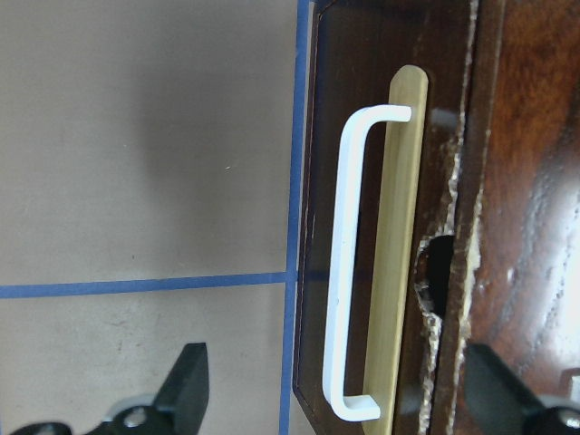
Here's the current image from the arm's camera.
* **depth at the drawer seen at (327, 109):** 31.7cm
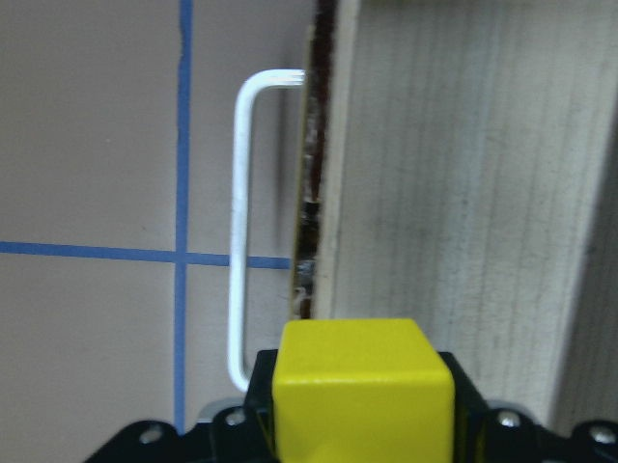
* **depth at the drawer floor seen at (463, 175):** 24.7cm
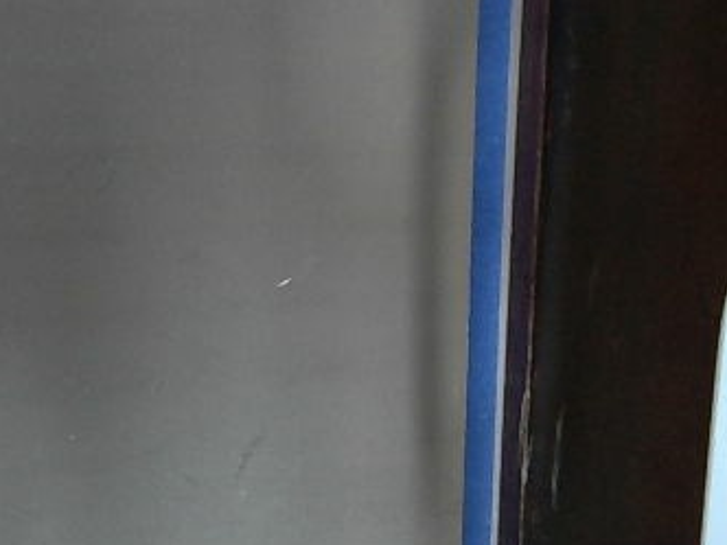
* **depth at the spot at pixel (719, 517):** 13.7cm
